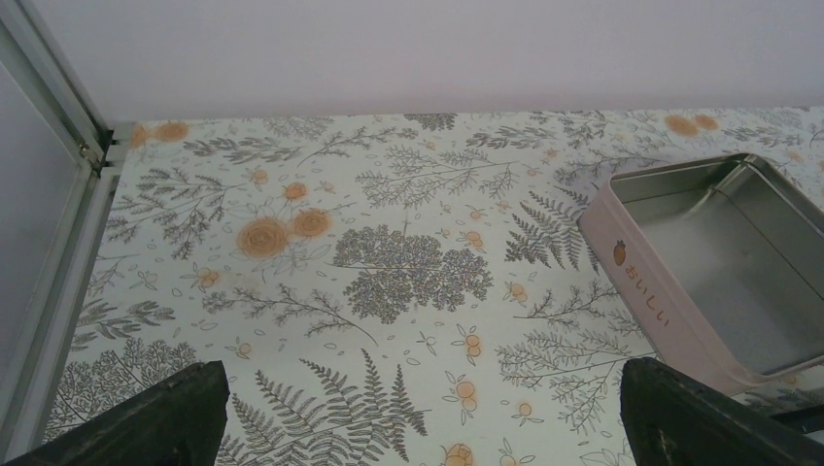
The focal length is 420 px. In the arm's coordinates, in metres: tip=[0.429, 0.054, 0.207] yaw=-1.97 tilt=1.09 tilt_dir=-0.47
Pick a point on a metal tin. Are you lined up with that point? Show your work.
Metal tin: pixel (702, 228)
Spot straight below the gripper: below the picture
Error right in the picture ≈ 0.305 m
Error up in the picture ≈ 0.222 m
Picture right, in the arm's axes = (cos(yaw), sin(yaw)) = (cos(-1.97), sin(-1.97)) = (-0.389, -0.921)
Picture up, in the arm's axes = (-sin(yaw), cos(yaw)) = (0.921, -0.389)
Move = error right × picture right + error up × picture up = 0.305 × (-0.389, -0.921) + 0.222 × (0.921, -0.389) = (0.086, -0.367) m
New position = tip + move = (0.429, 0.054) + (0.086, -0.367) = (0.515, -0.313) m
Distance to move = √(0.086² + (-0.367)²) = 0.377 m
Lined up (within 0.02 m)? 0.377 ≥ 0.02, so no
